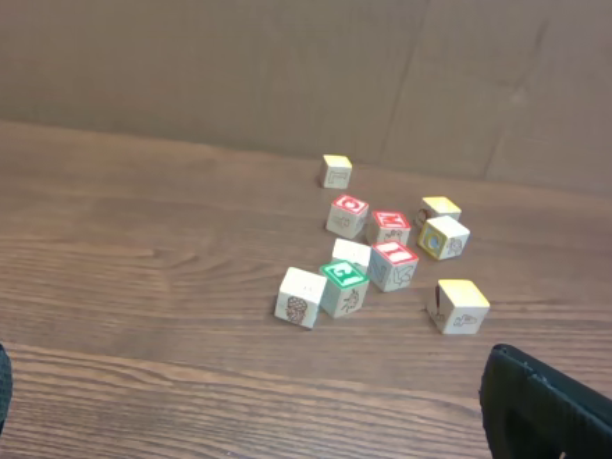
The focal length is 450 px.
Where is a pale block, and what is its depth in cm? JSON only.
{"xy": [456, 308], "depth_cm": 33.6}
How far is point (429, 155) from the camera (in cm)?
61.1
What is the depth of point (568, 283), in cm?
42.8
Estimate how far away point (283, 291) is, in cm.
33.0
